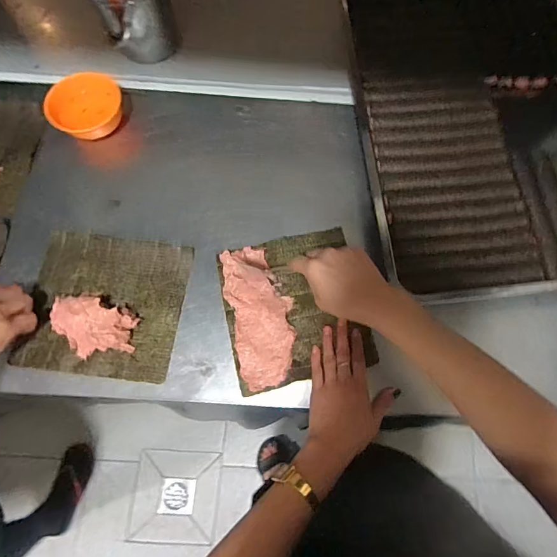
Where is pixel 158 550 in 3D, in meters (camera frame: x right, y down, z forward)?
(-0.342, 0.796, 1.168)

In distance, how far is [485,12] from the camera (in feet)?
2.072

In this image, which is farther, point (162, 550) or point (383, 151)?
point (162, 550)

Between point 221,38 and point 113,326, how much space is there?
594 mm

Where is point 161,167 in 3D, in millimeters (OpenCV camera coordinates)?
(-176, -171, 617)

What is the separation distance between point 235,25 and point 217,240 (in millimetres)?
469

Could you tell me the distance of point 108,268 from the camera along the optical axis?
56.4cm

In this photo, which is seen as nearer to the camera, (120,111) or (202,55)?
(120,111)

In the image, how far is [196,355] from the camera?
0.522 meters

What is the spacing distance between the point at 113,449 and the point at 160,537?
11.63 inches

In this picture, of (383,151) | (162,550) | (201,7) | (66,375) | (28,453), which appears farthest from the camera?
(28,453)

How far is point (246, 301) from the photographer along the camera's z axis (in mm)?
530

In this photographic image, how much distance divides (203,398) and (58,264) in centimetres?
27.8

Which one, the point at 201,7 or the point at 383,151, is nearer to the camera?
the point at 383,151

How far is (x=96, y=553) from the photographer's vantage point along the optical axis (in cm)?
117.2

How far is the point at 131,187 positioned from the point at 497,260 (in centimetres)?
54.3

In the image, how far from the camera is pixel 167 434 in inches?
49.91

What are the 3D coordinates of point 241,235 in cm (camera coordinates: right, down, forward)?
(-5.2, -6.3, 57.9)

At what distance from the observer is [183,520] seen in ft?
3.912

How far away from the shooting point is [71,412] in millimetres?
1350

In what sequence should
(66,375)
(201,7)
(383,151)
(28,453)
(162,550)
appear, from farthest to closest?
(28,453) → (162,550) → (201,7) → (383,151) → (66,375)

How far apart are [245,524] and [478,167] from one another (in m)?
0.549

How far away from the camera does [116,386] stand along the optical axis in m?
0.508
